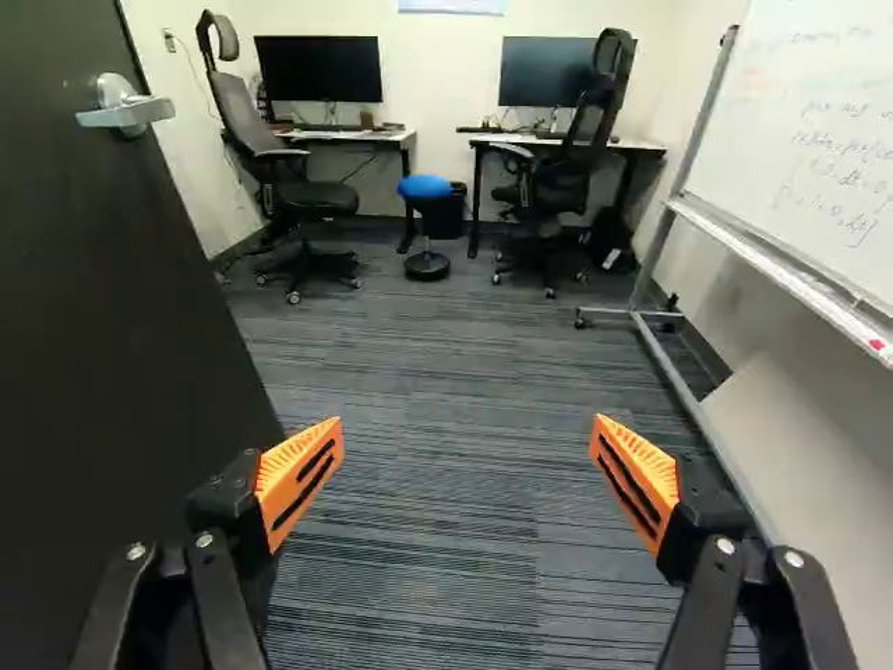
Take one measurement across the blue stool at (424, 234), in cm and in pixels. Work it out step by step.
True span ≈ 60.7 cm
Opposite edges: (424, 175), (424, 279)
Span in pixels = 279 − 175 = 104 px
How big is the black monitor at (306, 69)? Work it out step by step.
True span ≈ 80.8 cm
Opposite edges: (261, 69), (380, 69)
Span in pixels = 380 − 261 = 119 px
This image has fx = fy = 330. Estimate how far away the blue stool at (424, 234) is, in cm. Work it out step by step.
Depth = focal length × true span ÷ span in pixels = 330 × 60.7 ÷ 104 = 192.6 cm
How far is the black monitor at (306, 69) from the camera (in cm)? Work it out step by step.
Depth = focal length × true span ÷ span in pixels = 330 × 80.8 ÷ 119 = 224.1 cm
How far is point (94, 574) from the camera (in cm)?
37.5
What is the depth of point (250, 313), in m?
1.833
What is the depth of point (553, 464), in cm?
114.8
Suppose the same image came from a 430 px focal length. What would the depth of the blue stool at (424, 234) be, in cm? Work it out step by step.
Depth = focal length × true span ÷ span in pixels = 430 × 60.7 ÷ 104 = 251.0 cm
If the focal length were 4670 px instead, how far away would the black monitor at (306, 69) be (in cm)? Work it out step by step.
Depth = focal length × true span ÷ span in pixels = 4670 × 80.8 ÷ 119 = 3170.9 cm
